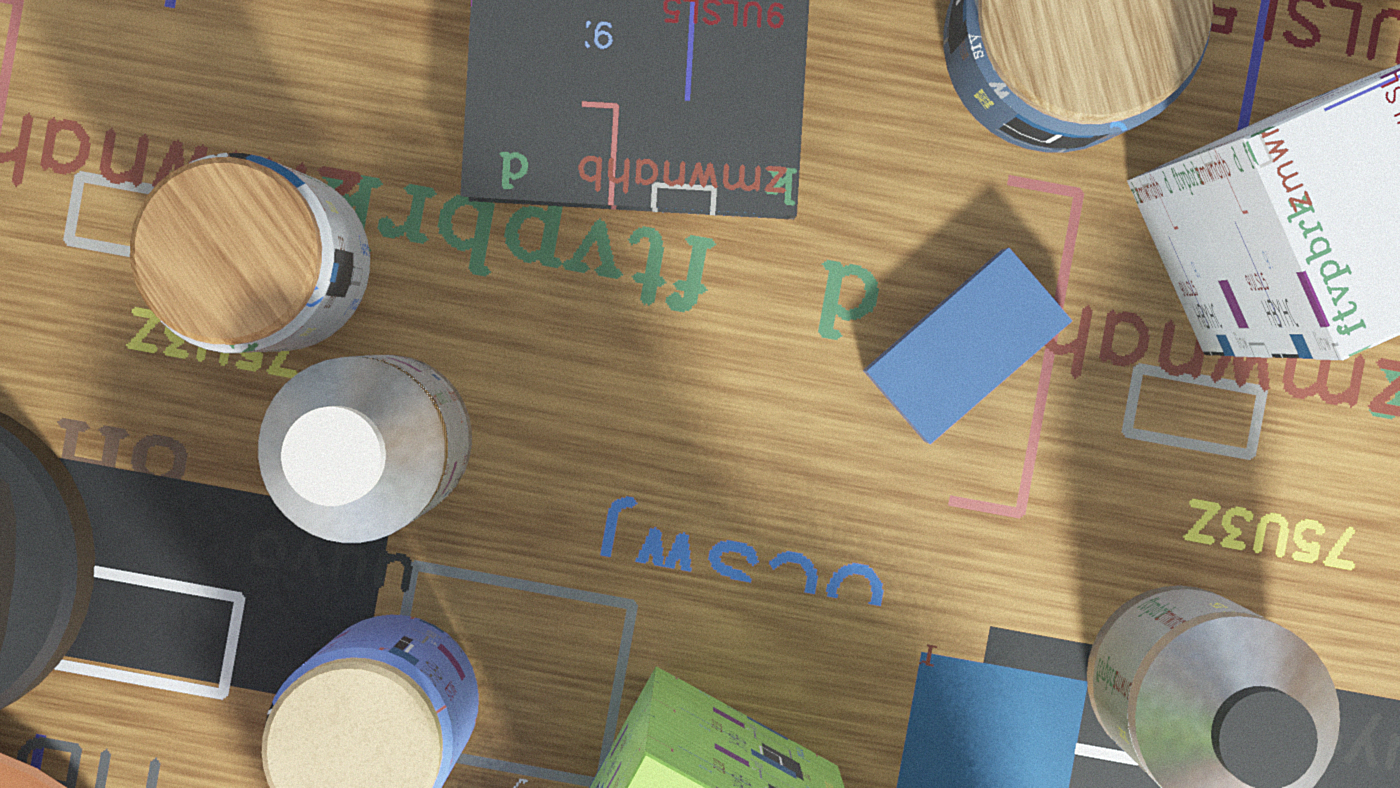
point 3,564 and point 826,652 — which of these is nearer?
point 3,564

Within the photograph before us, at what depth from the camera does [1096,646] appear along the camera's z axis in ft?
3.104

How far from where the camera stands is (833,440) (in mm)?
953

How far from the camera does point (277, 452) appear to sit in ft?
2.729

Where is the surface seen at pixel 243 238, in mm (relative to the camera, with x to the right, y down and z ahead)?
(-143, -49, 831)

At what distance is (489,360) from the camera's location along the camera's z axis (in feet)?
3.124

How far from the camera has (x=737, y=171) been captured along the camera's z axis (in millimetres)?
918

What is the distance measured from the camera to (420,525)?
0.953 metres

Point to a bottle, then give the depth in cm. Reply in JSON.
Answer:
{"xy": [1212, 693], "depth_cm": 82.5}

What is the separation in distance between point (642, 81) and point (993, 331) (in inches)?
5.93

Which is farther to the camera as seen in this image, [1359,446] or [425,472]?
[1359,446]

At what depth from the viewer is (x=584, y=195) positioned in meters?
0.918

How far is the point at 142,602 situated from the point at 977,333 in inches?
12.39

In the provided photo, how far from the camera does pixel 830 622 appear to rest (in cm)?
95.4

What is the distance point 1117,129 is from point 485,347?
0.241 meters

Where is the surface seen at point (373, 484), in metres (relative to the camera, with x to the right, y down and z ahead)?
(-0.100, 0.028, 0.807)

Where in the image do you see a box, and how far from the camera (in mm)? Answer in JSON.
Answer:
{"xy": [1288, 227], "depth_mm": 747}

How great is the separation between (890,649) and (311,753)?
0.752 ft

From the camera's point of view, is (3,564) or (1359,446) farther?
(1359,446)
